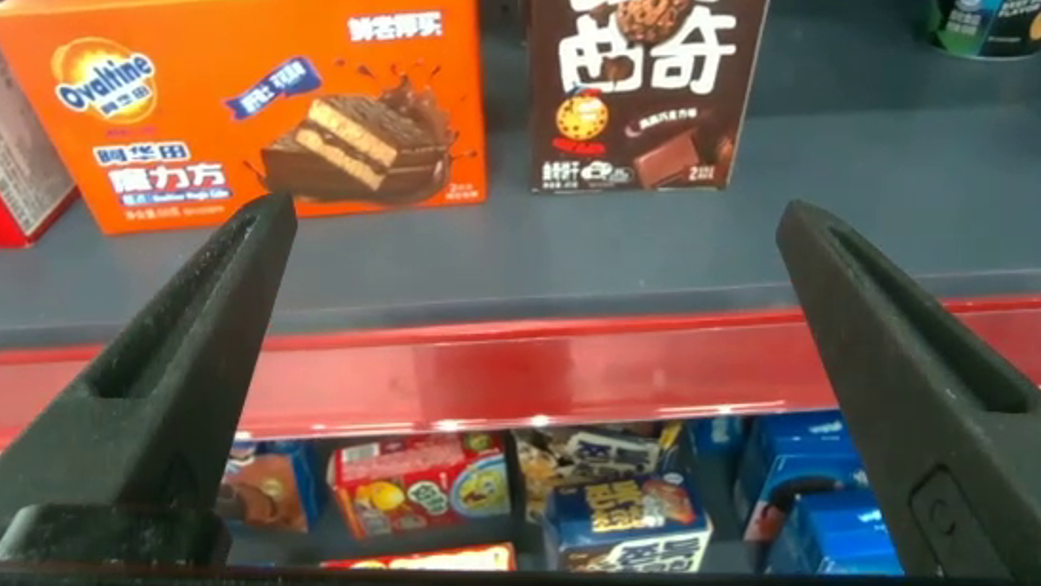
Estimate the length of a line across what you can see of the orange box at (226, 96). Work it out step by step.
True size ≈ 16.6 cm
Edge pixels: (36, 110), (478, 78)
Apparent size = √((478 - 36)² + (110 - 78)²) = 443 px
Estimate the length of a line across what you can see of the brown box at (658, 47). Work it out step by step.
True size ≈ 8.5 cm
Edge pixels: (529, 47), (755, 47)
Apparent size = 755 - 529 = 226 px
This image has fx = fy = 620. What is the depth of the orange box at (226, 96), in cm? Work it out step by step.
Depth = focal length × true size / apparent size = 620 × 16.6 / 443 = 23.2 cm
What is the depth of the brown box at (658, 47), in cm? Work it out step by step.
Depth = focal length × true size / apparent size = 620 × 8.5 / 226 = 23.3 cm
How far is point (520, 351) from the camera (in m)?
0.22
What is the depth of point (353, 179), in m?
0.25
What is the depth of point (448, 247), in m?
0.24
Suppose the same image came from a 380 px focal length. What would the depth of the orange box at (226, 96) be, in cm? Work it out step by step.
Depth = focal length × true size / apparent size = 380 × 16.6 / 443 = 14.2 cm
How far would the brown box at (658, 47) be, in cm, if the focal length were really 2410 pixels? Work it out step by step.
Depth = focal length × true size / apparent size = 2410 × 8.5 / 226 = 90.6 cm
